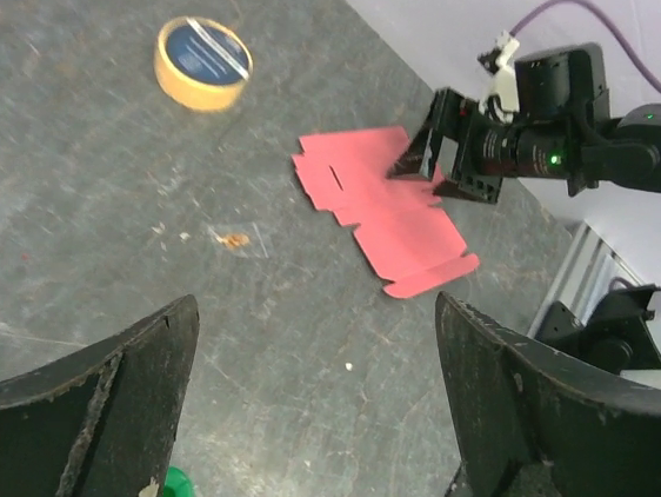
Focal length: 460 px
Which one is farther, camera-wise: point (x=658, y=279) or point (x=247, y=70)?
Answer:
Point (x=658, y=279) is more distant.
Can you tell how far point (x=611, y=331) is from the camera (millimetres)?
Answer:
Depth: 470 millimetres.
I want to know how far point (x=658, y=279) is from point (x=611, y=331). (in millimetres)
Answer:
About 387 millimetres, straight-line.
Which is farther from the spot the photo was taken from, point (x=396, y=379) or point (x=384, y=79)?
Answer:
Point (x=384, y=79) is further.
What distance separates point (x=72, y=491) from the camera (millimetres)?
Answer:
76 millimetres, roughly.
